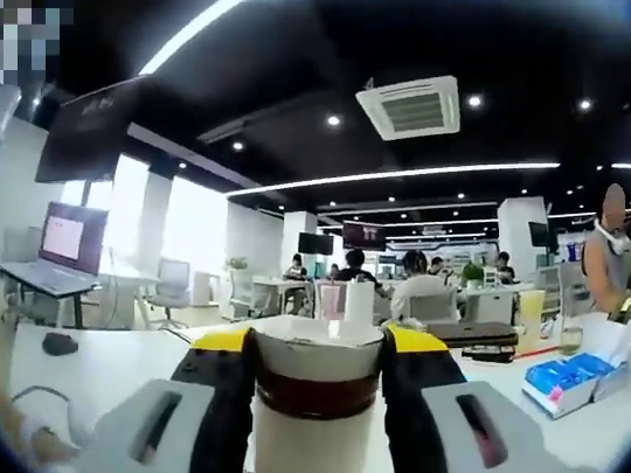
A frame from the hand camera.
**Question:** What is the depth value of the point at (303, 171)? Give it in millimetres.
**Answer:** About 4463mm.

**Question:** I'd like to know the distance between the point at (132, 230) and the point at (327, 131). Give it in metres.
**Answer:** About 3.660m.

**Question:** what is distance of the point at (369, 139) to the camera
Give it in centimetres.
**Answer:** About 325.1cm.

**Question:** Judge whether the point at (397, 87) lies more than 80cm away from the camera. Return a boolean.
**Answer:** True

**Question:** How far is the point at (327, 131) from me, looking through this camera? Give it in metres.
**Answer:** About 3.180m.

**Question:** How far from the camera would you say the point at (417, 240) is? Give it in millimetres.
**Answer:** About 5142mm.

